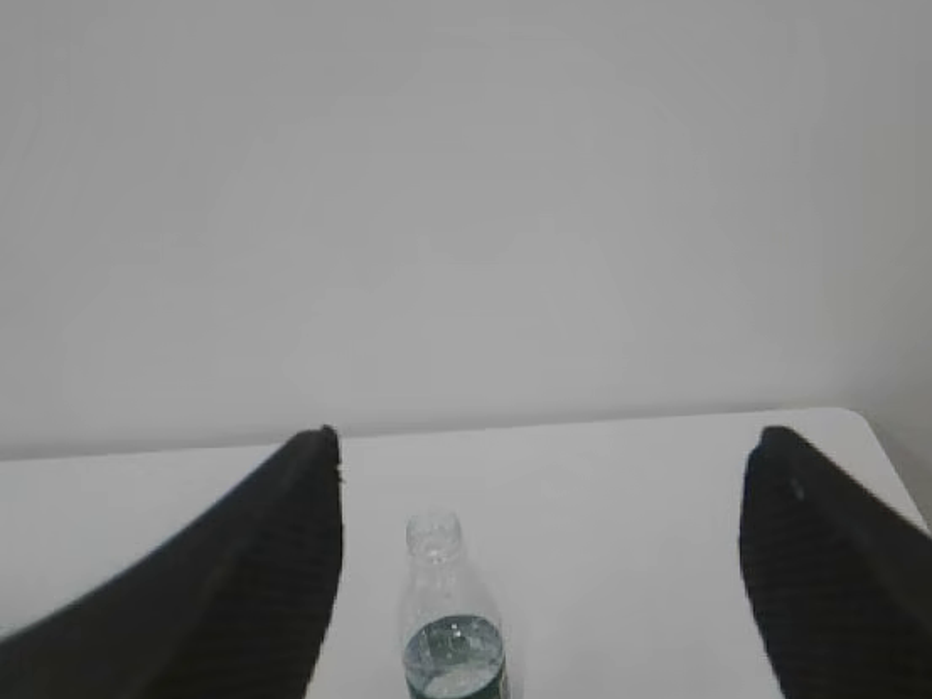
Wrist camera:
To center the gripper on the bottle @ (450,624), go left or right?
left

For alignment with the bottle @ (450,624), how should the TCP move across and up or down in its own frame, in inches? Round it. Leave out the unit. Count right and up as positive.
[-2, -11]

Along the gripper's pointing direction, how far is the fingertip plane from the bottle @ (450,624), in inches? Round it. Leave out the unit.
10

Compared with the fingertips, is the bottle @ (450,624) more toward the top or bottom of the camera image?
bottom

